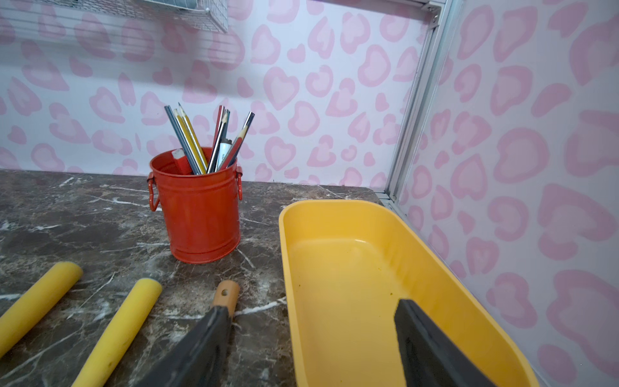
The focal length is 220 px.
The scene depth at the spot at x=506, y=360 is 159 millimeters.
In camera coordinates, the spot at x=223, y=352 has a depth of 94 millimeters.
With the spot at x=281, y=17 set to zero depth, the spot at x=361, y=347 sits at -194 millimeters.
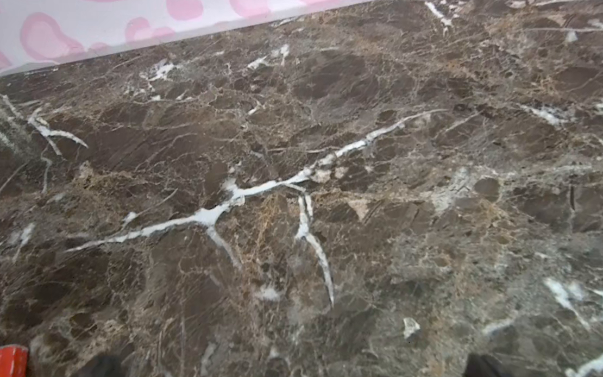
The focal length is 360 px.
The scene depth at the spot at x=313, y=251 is 235 millimeters.
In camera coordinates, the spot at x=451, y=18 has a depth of 336 millimeters.
